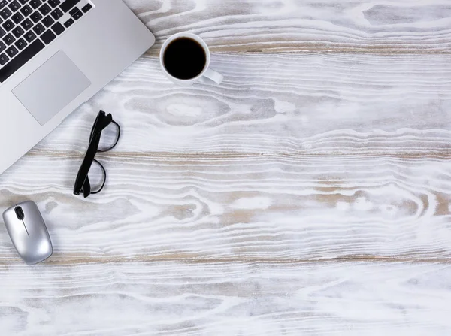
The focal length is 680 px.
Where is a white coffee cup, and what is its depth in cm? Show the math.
Pixel: (204, 72)
Edge pixels: (165, 41), (218, 84)
Size in the image = √((218 - 165)² + (84 - 41)²) = 68 px
Real size ≈ 10.7 cm
Distance = focal length × real size / size in the image = 680 × 10.7 / 68 = 107.0 cm
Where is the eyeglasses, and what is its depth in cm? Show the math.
Pixel: (92, 153)
Edge pixels: (83, 195), (108, 113)
Size in the image = √((108 - 83)² + (195 - 113)²) = 86 px
Real size ≈ 13.7 cm
Distance = focal length × real size / size in the image = 680 × 13.7 / 86 = 108.3 cm
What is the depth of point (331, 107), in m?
1.153
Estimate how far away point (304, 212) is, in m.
1.146
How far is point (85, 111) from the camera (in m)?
1.120
